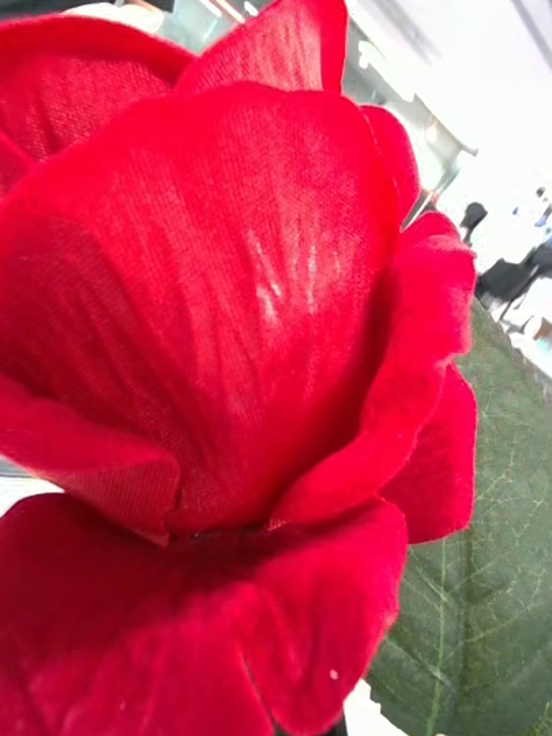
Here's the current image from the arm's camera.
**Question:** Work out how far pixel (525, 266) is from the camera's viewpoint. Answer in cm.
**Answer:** 208.8 cm

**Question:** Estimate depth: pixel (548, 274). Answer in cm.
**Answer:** 203.5 cm

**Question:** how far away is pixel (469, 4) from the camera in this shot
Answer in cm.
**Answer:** 390.9 cm

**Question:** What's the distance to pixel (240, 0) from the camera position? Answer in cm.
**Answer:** 539.7 cm

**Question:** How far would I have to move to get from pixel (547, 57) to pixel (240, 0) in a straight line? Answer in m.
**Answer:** 3.253 m

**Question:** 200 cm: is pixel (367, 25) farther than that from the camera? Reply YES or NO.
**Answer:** YES

